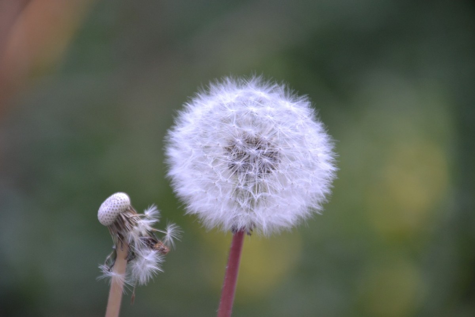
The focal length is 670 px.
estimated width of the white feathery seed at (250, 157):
4.5 cm
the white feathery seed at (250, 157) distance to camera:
19.1 cm
